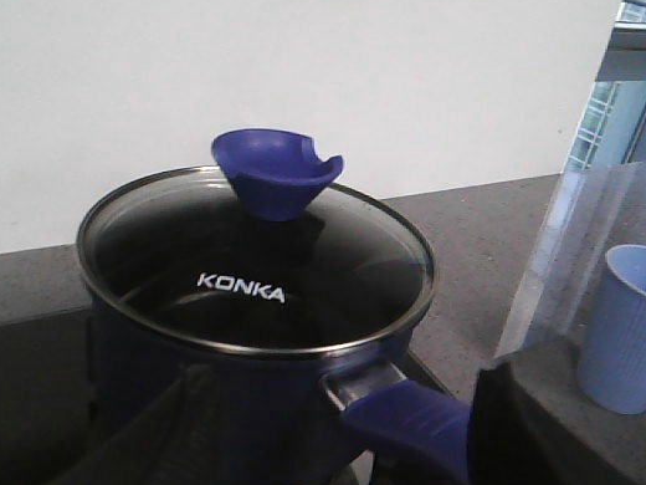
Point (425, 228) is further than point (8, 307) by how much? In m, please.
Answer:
0.180 meters
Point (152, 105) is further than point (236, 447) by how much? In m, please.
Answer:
0.248 meters
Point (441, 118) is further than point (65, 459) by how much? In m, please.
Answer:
0.330 meters
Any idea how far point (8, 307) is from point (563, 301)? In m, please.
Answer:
0.455 meters
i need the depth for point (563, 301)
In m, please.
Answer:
0.555 meters
